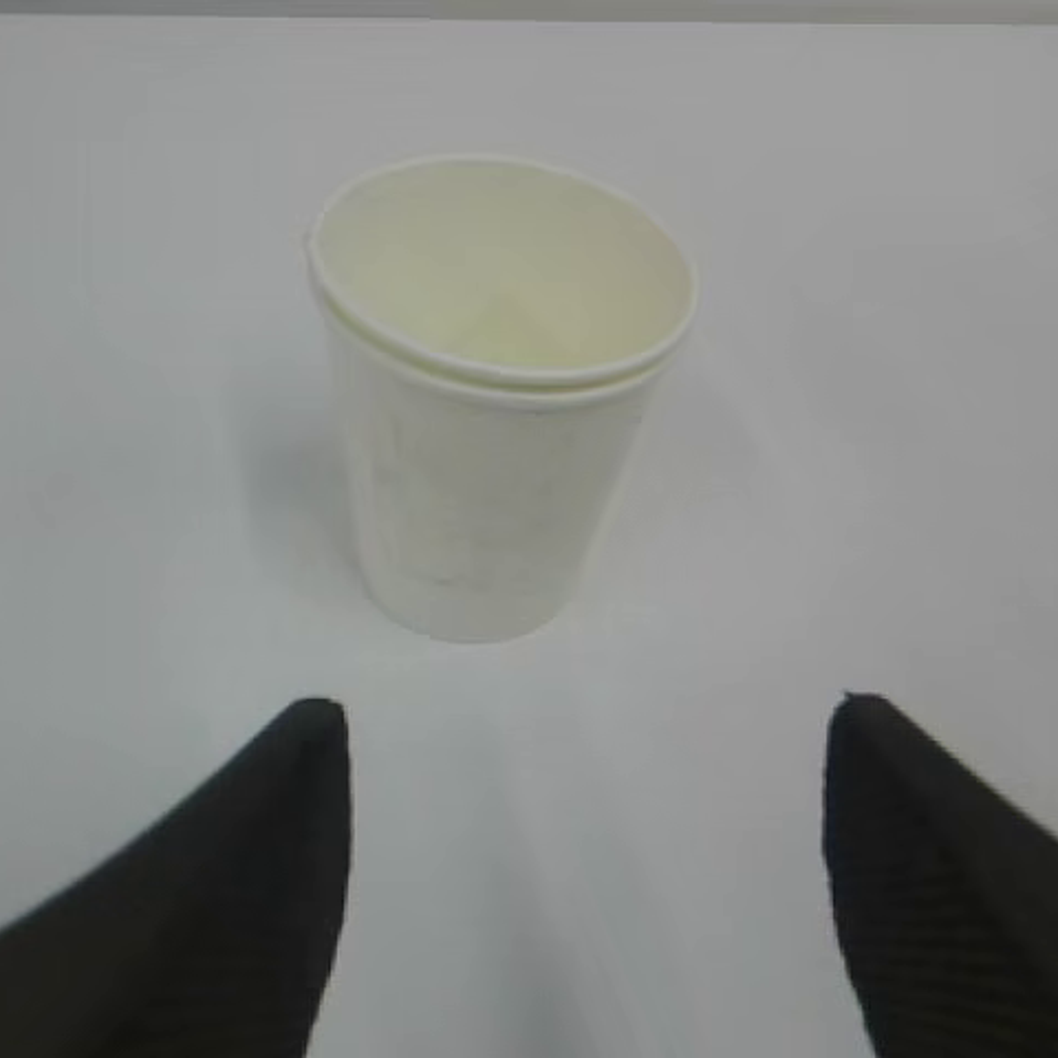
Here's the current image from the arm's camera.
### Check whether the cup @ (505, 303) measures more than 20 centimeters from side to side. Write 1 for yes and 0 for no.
0

